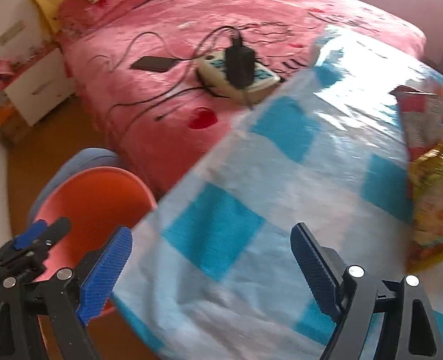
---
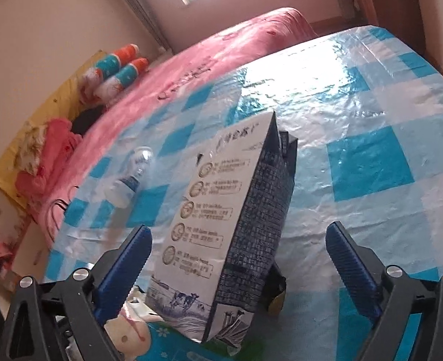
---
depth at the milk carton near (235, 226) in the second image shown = 4 inches
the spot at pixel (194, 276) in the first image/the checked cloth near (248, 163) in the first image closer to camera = the spot at pixel (194, 276) in the first image
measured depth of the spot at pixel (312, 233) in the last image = 5 inches
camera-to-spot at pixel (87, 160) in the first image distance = 14 inches
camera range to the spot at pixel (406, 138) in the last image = 5 inches
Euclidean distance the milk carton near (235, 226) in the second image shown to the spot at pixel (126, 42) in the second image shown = 126 inches
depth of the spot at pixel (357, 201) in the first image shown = 6 inches
